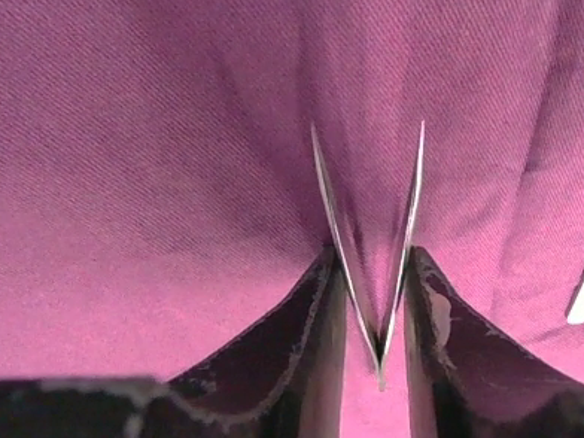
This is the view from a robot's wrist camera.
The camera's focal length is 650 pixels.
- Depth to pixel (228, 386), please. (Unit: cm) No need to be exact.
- Along the camera's viewing axis, pixel (228, 386) is 8cm out.
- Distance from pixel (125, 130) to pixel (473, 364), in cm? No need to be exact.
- In the real scene, pixel (473, 364) and pixel (125, 130) are separated by 7cm, point to point.
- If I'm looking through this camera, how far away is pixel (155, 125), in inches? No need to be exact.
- The camera is separated from pixel (155, 125) by 4in.
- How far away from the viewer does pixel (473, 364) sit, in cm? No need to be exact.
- The estimated depth of pixel (473, 364) from the camera is 8cm.
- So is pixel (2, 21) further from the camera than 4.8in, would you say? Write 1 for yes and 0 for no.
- 0
